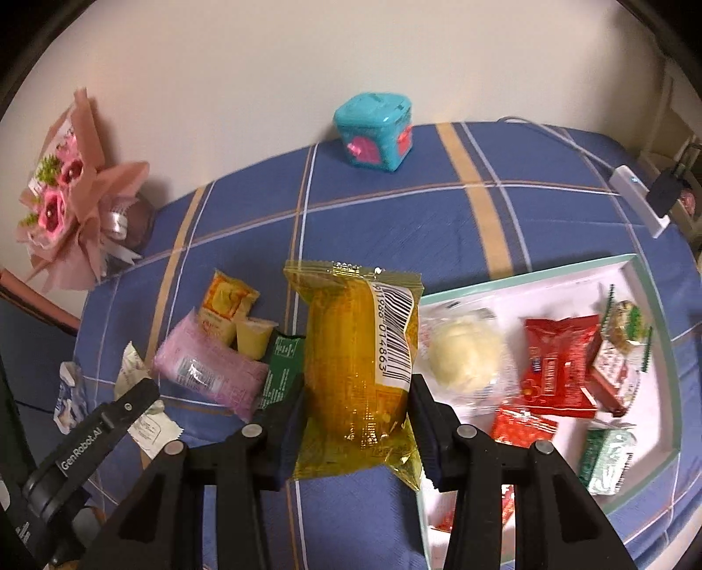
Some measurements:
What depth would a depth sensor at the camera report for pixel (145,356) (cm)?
approximately 29.5 centimetres
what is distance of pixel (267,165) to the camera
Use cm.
approximately 38.1 centimetres
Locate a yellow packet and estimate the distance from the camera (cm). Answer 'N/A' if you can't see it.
(347,351), 10.1 centimetres
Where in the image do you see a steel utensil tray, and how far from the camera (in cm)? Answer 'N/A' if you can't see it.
N/A
